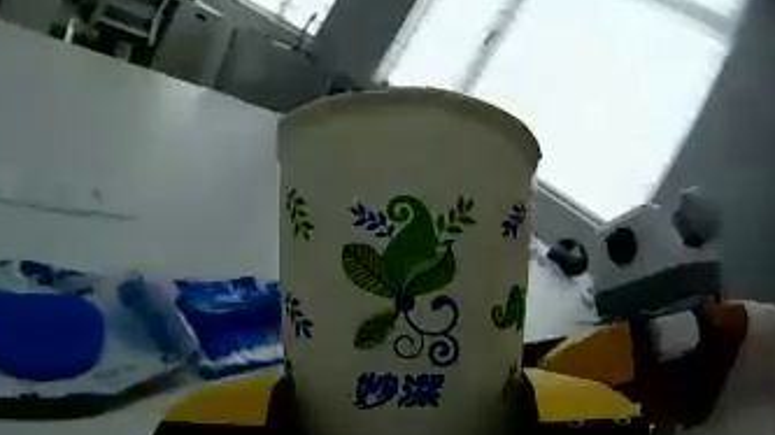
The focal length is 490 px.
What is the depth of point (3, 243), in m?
0.289
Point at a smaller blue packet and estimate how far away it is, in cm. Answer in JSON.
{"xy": [229, 315], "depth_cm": 37.5}
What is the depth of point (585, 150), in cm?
230.9
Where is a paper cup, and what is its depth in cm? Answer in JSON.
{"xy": [408, 282], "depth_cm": 9.3}
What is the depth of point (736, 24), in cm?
197.3
